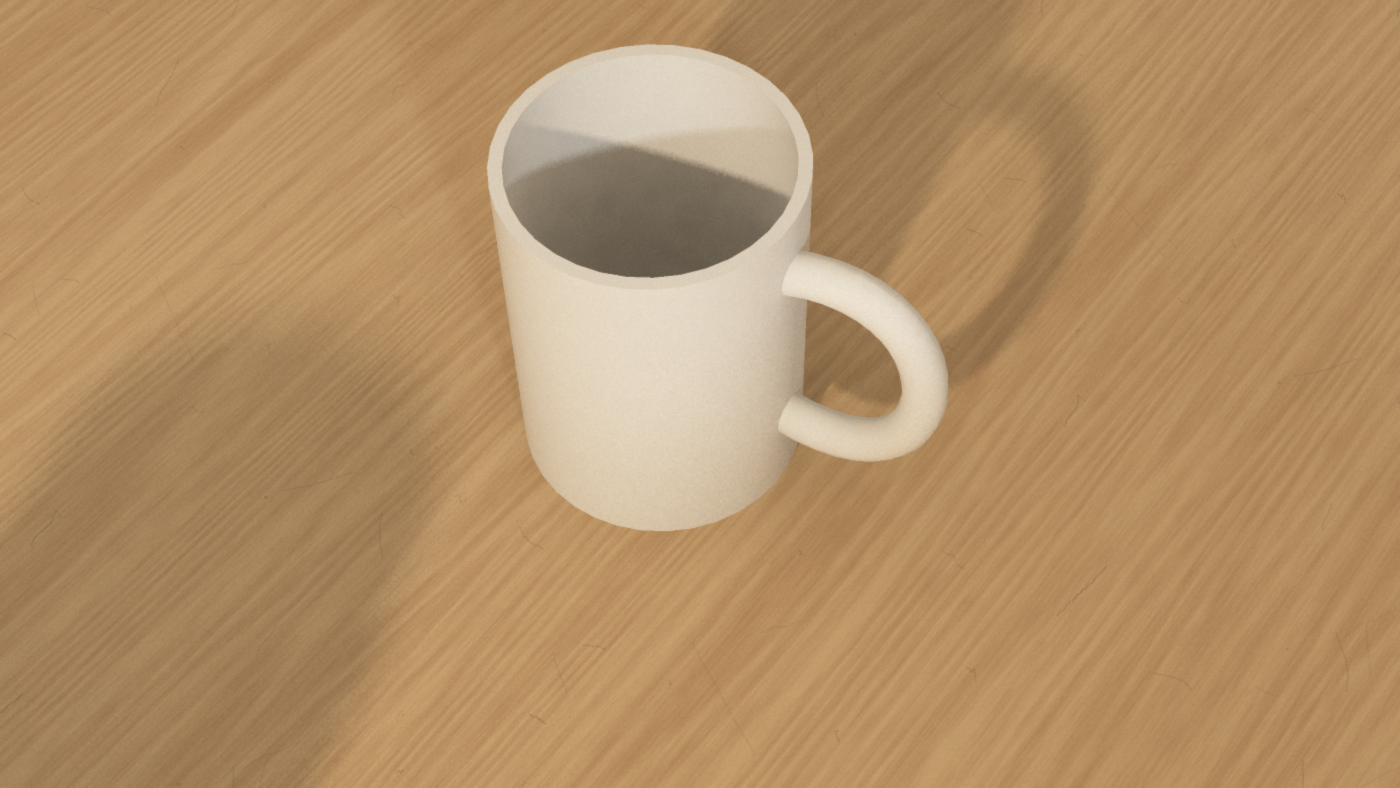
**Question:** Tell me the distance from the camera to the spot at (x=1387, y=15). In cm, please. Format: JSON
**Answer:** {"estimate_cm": 57.0}

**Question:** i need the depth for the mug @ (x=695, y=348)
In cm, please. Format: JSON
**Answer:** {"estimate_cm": 42.0}

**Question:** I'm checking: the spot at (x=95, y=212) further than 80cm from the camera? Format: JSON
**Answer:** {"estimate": false}

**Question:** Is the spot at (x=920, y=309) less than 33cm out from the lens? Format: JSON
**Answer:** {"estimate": false}

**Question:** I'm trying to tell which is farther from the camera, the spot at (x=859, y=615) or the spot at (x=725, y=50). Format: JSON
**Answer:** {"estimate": "spot at (x=725, y=50)"}

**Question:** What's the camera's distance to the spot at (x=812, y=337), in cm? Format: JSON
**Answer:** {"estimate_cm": 50.8}

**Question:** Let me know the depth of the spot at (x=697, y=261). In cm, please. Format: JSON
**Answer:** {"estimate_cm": 49.5}

